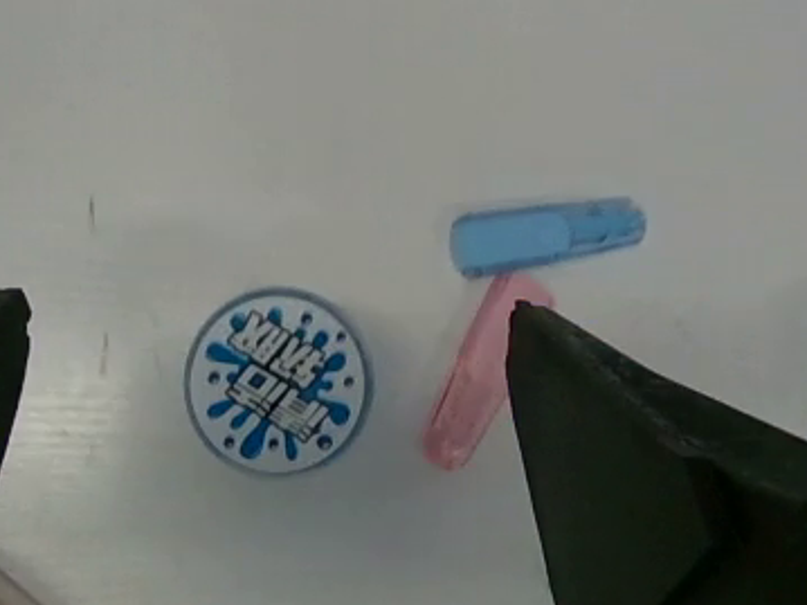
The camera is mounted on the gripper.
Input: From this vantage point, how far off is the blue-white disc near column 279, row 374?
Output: 29cm
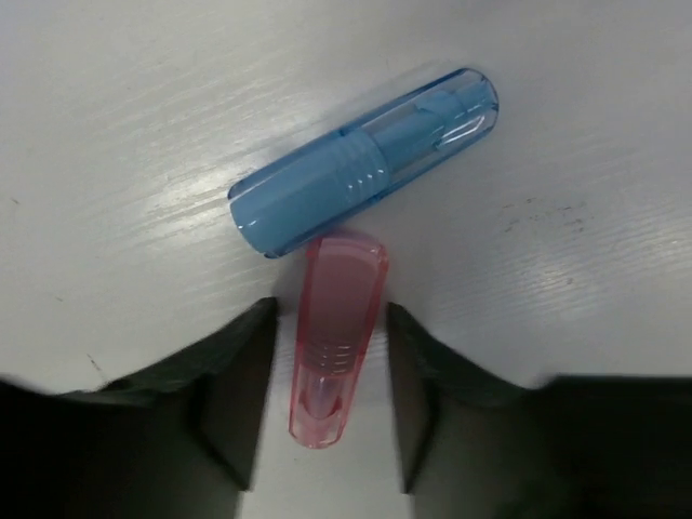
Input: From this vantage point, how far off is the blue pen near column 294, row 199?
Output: 13cm
